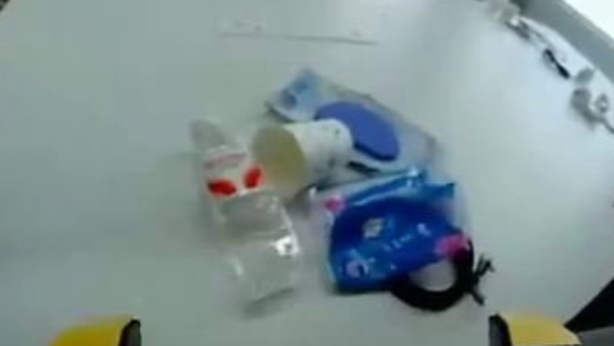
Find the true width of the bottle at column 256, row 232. 5.1 centimetres.
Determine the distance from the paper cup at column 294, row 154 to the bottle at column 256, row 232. 7.4 centimetres.
